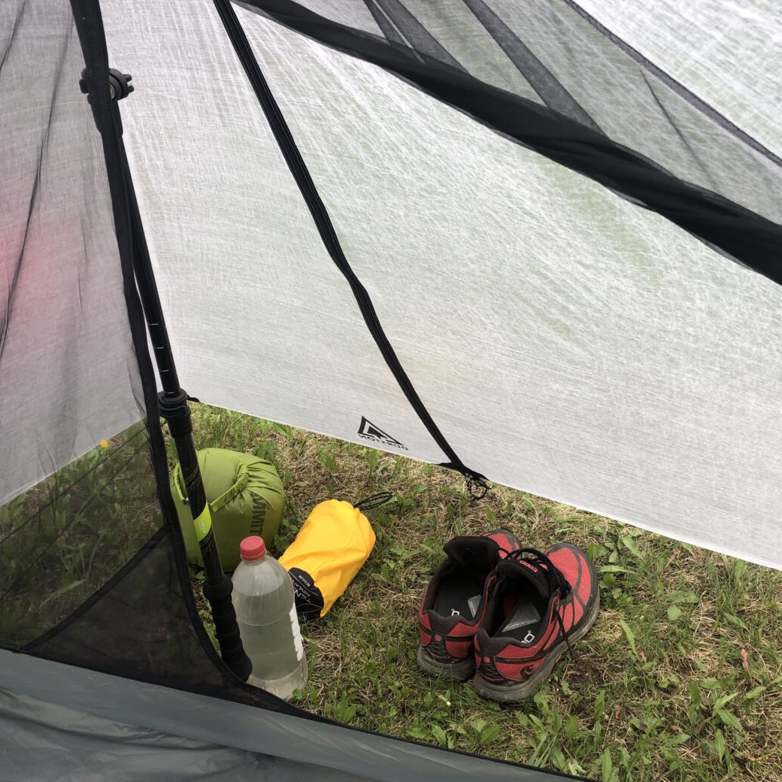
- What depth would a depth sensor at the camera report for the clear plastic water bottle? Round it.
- Approximately 5 feet
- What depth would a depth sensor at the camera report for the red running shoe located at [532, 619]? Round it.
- Approximately 5 feet
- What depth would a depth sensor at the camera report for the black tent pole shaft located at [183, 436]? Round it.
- Approximately 4 feet
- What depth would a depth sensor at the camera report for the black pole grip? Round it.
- Approximately 5 feet
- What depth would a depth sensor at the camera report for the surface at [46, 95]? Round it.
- Approximately 4 feet
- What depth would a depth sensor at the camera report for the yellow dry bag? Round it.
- Approximately 5 feet
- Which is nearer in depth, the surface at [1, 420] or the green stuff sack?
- The surface at [1, 420]
